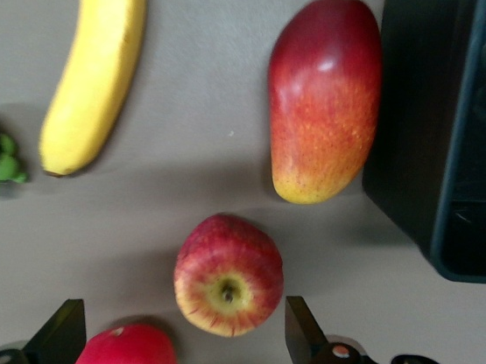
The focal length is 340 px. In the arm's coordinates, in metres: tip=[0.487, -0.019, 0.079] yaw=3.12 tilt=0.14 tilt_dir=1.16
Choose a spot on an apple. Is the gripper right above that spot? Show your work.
Apple: pixel (228, 269)
Where the gripper would land: (193, 270)
Gap right in the image ≈ 0.021 m
Gap up in the image ≈ 0.001 m
Image right, in the arm's axes = (cos(yaw), sin(yaw)) = (cos(3.12), sin(3.12)) = (-1.000, 0.022)
Image up, in the arm's axes = (-sin(yaw), cos(yaw)) = (-0.022, -1.000)
Move = gap right × image right + gap up × image up = 0.021 × (-1.000, 0.022) + 0.001 × (-0.022, -1.000) = (-0.021, -0.001) m
Goal = tip + move = (0.487, -0.019) + (-0.021, -0.001) = (0.466, -0.020) m
Length of the move = √((-0.021)² + (-0.001)²) = 0.021 m
Lined up (within 0.02 m)? 0.021 ≥ 0.02, so no
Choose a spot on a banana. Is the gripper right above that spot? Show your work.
Banana: pixel (94, 86)
Where the gripper would land: (193, 270)
Gap right in the image ≈ -0.056 m
Gap up in the image ≈ 0.107 m
Image right, in the arm's axes = (cos(yaw), sin(yaw)) = (cos(3.12), sin(3.12)) = (-1.000, 0.022)
Image up, in the arm's axes = (-sin(yaw), cos(yaw)) = (-0.022, -1.000)
Move = gap right × image right + gap up × image up = -0.056 × (-1.000, 0.022) + 0.107 × (-0.022, -1.000) = (0.054, -0.108) m
Goal = tip + move = (0.487, -0.019) + (0.054, -0.108) = (0.541, -0.127) m
Length of the move = √(0.054² + (-0.108)²) = 0.121 m
Lined up (within 0.02 m)? 0.121 ≥ 0.02, so no
